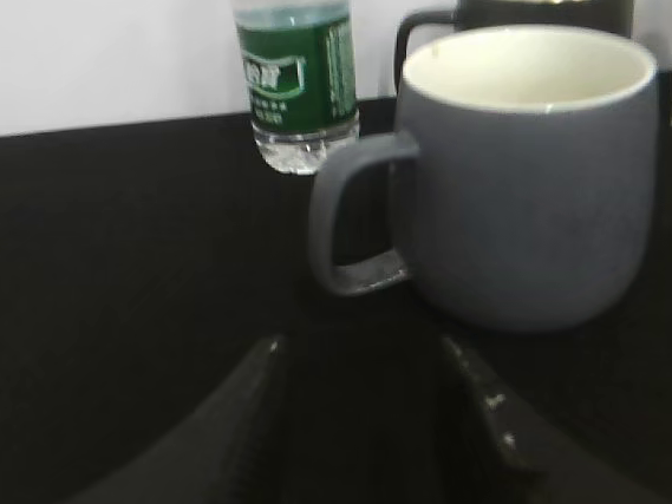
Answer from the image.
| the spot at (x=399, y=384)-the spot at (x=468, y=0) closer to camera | The spot at (x=399, y=384). |
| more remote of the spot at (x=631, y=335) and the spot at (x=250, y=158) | The spot at (x=250, y=158). |
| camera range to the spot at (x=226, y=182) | 309 millimeters. |
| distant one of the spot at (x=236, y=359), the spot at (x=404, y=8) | The spot at (x=404, y=8). |
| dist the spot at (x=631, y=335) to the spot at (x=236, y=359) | 132 millimeters. |
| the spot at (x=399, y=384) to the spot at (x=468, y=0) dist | 190 millimeters. |
